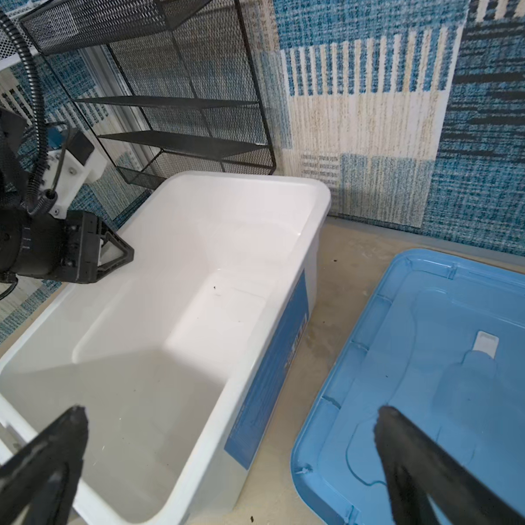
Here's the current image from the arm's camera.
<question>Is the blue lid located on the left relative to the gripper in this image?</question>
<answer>no</answer>
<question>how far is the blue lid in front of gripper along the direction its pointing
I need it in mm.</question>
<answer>165 millimetres</answer>
